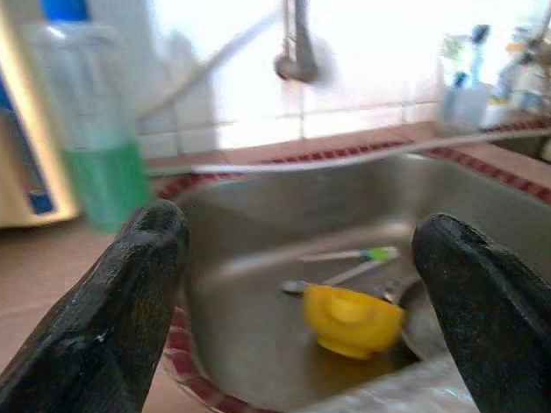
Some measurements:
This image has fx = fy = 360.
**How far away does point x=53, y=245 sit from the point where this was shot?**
30.4 centimeters

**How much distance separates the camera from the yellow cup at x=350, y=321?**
34.0 centimeters

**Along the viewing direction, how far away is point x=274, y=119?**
52.0 centimeters

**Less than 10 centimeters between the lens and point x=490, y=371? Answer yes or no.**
yes

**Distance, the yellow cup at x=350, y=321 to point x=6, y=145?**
32.7 centimeters

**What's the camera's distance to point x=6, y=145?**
26.7 centimeters

